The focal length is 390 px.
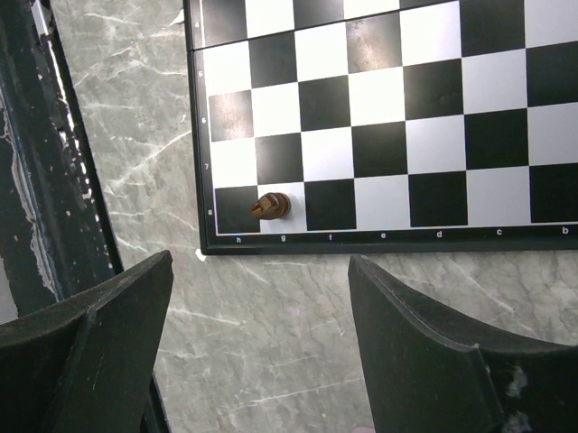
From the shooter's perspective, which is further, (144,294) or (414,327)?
(144,294)

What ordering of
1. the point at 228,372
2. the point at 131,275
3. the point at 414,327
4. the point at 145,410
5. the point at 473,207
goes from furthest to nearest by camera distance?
the point at 145,410 → the point at 228,372 → the point at 473,207 → the point at 131,275 → the point at 414,327

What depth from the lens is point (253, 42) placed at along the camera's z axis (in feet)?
0.828

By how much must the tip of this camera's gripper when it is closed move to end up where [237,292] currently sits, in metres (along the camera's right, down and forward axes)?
(-0.027, 0.038, 0.138)

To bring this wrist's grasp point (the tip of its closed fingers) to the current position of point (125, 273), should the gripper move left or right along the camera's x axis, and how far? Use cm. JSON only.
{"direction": "left", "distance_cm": 3.8}

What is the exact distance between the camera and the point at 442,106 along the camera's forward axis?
22.6cm

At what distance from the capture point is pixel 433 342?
69mm

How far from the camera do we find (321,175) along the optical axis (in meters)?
0.247

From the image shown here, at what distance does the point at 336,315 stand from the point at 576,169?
0.162m

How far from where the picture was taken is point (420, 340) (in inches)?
2.96

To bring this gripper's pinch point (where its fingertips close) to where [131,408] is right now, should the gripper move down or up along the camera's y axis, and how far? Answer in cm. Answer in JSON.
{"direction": "down", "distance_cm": 3.5}

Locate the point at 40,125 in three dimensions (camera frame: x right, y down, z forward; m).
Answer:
(-0.213, -0.078, 0.324)

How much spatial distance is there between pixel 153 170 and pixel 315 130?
0.438 feet

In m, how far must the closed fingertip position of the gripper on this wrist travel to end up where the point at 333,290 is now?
0.131

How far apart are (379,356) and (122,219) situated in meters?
0.261

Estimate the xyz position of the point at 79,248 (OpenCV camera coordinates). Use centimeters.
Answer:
(-17.7, 2.7, 32.2)

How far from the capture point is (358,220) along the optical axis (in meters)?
0.243

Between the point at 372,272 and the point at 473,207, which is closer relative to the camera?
the point at 372,272

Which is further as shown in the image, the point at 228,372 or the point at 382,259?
the point at 228,372

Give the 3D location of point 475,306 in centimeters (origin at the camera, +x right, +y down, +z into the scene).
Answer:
(11.5, 5.5, 24.5)

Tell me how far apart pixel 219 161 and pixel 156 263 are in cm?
14.8

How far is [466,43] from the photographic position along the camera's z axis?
220mm

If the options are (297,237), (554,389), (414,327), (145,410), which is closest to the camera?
(554,389)

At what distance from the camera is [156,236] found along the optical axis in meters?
0.302

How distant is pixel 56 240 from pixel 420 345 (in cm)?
33.9

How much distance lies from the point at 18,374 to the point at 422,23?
24.4 cm

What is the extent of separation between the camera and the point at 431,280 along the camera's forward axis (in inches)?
9.88
